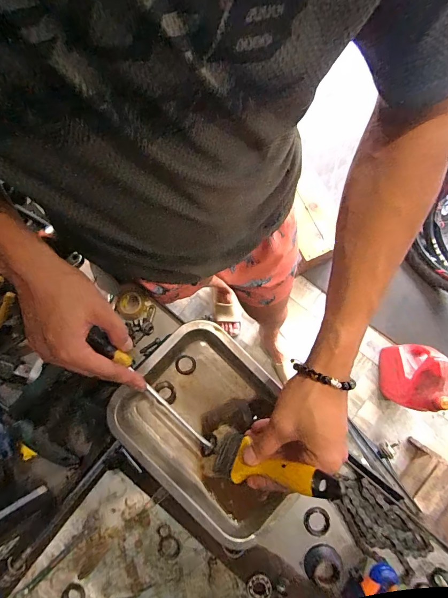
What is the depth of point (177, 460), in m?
0.405
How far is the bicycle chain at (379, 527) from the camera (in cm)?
42.2
